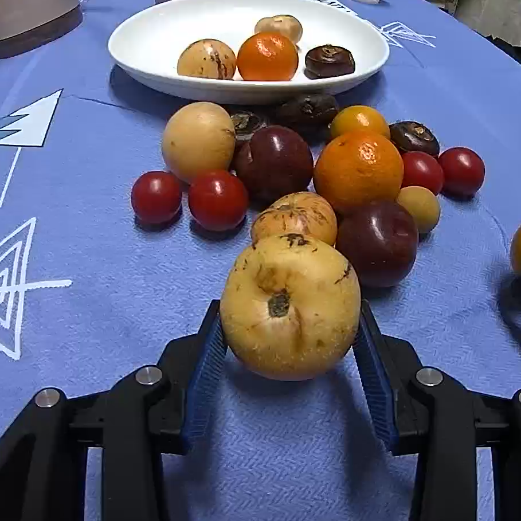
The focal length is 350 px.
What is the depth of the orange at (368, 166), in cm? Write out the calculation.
Physical size ≈ 4.6 cm
Opposite edges: (314, 182), (400, 157)
Apparent size = √((400 − 314)² + (182 − 157)²) = 90 px
Distance from the camera = focal length × physical size / apparent size = 350 × 4.6 / 90 = 17.9 cm
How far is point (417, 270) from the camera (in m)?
0.174
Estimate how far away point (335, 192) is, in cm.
17.0
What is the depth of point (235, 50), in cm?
31.1
